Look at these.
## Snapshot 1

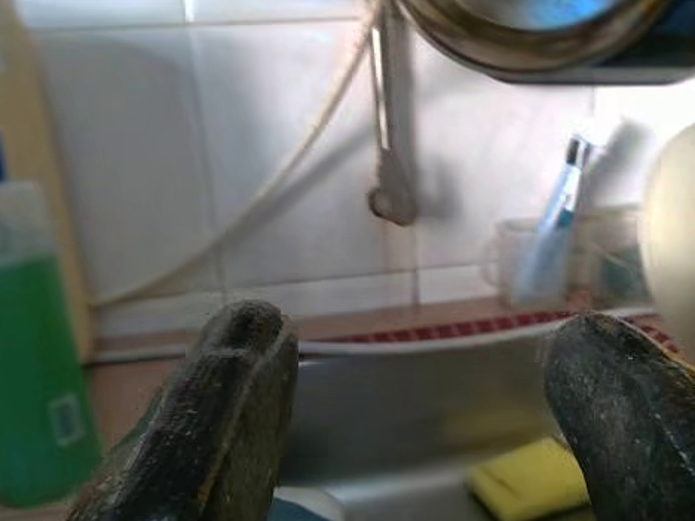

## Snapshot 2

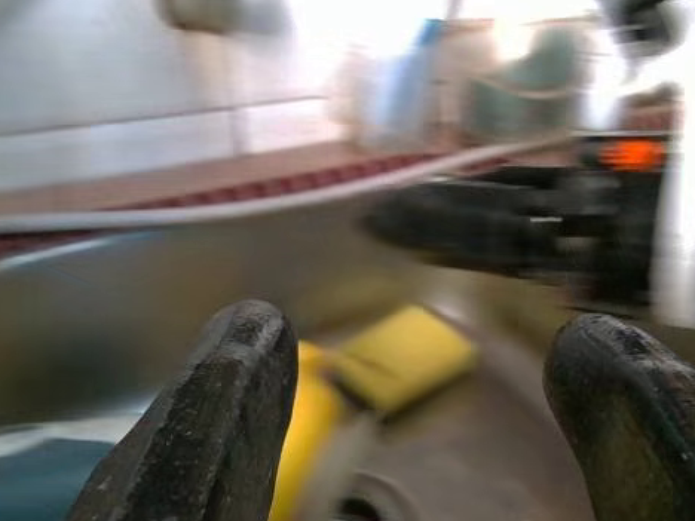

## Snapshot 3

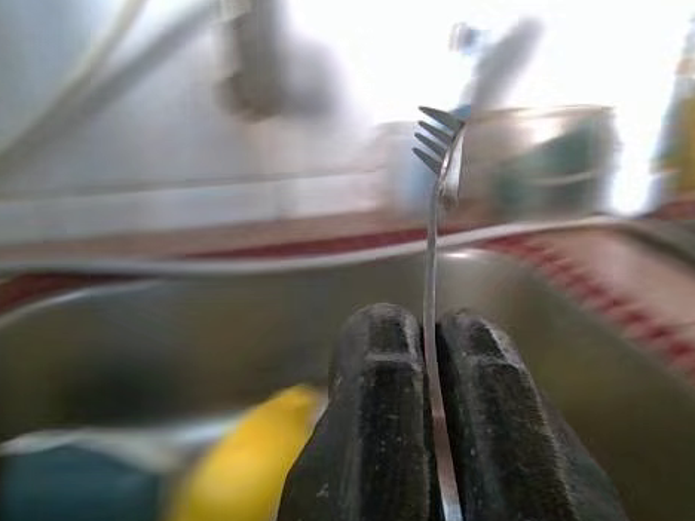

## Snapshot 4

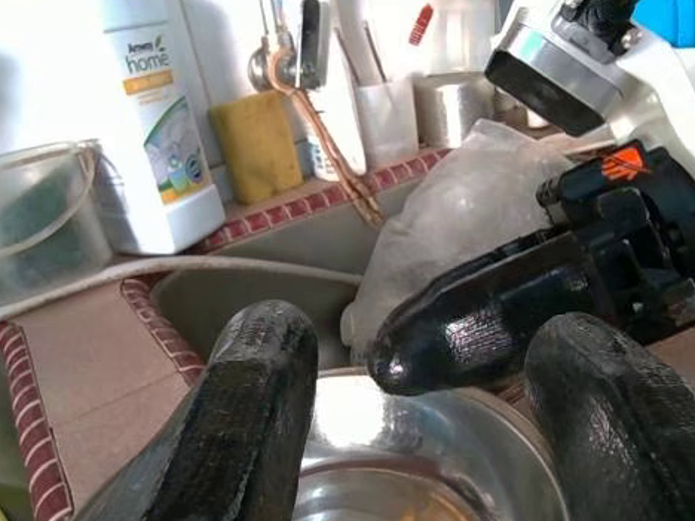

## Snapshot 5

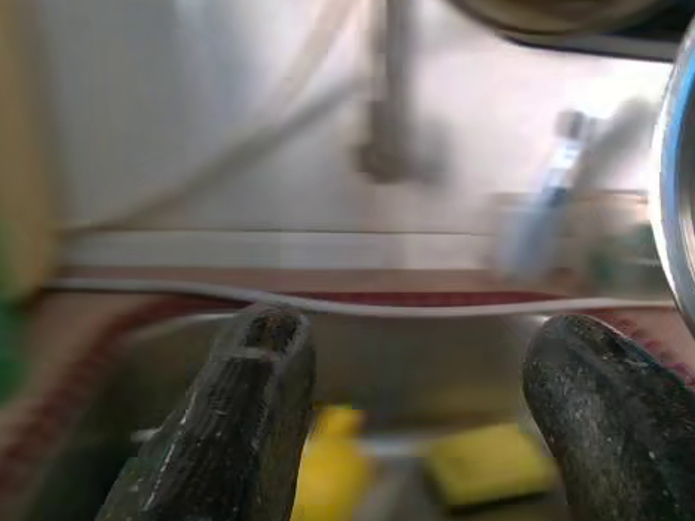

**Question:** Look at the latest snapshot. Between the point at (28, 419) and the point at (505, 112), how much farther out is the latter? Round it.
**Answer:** About 23 cm.

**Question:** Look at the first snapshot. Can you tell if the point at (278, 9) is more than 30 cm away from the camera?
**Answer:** Yes.

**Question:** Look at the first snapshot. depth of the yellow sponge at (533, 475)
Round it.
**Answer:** About 52 cm.

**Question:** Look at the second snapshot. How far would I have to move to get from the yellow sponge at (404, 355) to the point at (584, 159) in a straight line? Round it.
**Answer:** About 29 cm.

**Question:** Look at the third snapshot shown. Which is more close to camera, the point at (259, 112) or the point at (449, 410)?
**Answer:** The point at (449, 410).

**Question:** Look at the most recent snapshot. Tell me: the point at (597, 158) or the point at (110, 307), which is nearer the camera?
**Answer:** The point at (110, 307).

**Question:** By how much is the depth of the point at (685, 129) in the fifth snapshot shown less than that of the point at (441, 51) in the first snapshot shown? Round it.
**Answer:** 38 cm.

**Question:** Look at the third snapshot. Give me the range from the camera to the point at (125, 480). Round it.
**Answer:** About 37 cm.

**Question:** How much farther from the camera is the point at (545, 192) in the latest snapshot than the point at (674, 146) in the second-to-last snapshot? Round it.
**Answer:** 35 cm.

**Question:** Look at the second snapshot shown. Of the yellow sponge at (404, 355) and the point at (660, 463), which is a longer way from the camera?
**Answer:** The yellow sponge at (404, 355).

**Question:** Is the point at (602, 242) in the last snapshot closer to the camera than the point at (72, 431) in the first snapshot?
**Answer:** No.

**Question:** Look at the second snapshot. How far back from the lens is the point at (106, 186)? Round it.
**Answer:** About 42 cm.

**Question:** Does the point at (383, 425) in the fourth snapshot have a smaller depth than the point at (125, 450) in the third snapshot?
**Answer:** Yes.

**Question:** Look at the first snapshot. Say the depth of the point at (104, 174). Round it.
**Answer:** About 55 cm.

